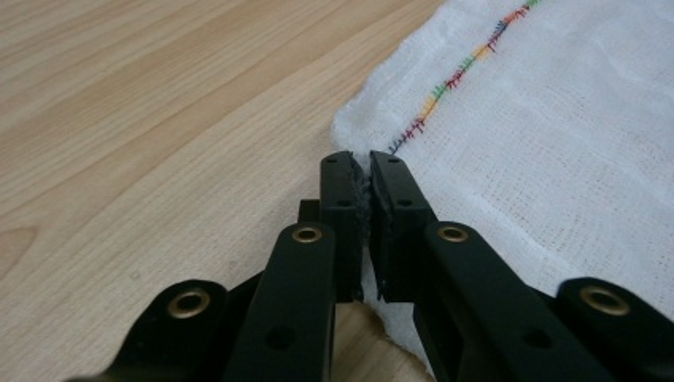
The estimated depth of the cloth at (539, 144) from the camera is 131 mm.
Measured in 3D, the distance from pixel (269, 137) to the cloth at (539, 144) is 102 mm.
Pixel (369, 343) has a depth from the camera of 95 mm.
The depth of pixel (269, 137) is 124 mm.
